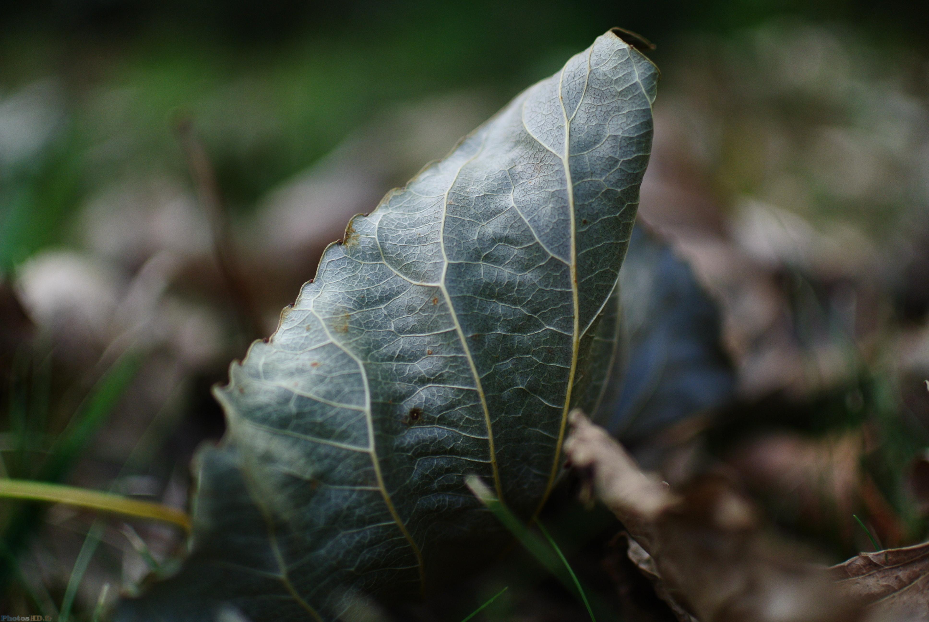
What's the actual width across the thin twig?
0.4 cm
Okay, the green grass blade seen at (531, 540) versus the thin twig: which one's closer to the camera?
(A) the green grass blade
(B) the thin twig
A
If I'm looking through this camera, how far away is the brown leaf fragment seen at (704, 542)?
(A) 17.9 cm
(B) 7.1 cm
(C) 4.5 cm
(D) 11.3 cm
B
